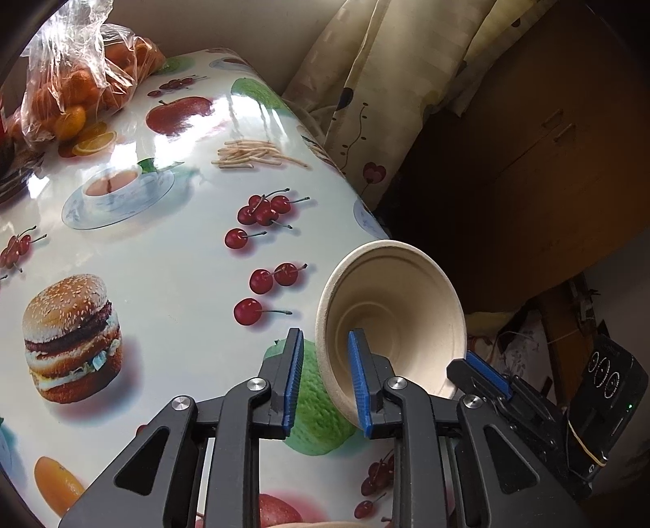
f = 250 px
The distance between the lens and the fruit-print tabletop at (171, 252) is 15 cm.
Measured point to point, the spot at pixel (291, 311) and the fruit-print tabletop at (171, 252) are 10 cm apart.
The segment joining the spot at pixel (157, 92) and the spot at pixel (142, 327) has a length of 29 cm.
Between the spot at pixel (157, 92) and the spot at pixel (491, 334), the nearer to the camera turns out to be the spot at pixel (157, 92).
